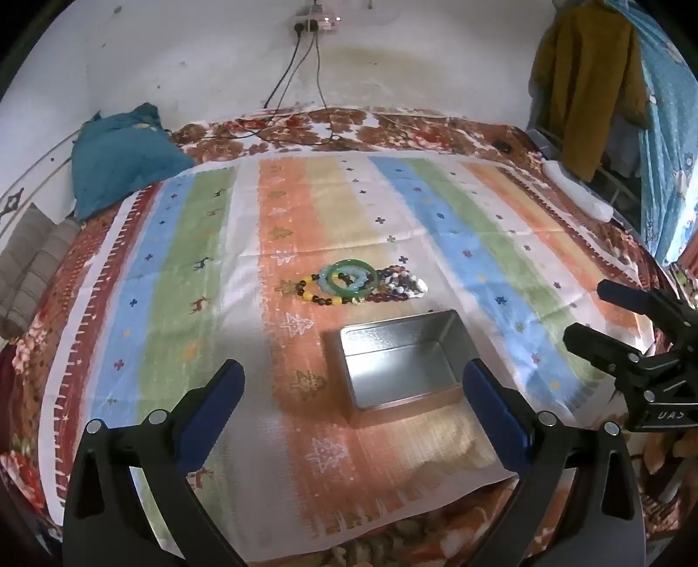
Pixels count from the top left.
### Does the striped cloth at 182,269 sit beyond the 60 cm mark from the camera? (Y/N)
N

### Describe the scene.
A colourful striped cloth is spread over a floral-patterned cover, with an empty metal container and a pile of beaded jewellery on it. A teal pillow-like item lies at the left, and a brown garment hangs near a blue curtain at the right. Black gripper parts show in the foreground, and cables run from a socket on the white wall behind.

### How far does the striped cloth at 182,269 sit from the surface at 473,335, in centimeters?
46.8 cm

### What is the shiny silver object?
An open rectangular metal pan.

